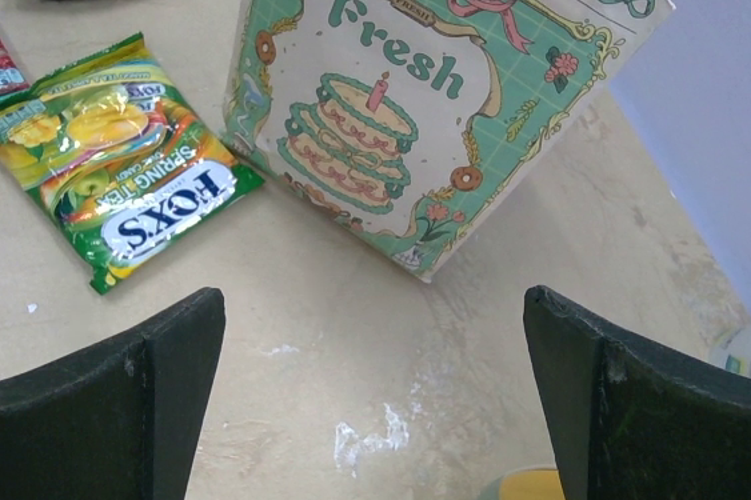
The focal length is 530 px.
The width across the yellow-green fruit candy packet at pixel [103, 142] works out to 12.5 centimeters.
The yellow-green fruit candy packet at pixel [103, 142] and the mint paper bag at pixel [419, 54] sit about 22.7 centimeters from each other.
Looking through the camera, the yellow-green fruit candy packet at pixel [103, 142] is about 35.8 centimeters away.
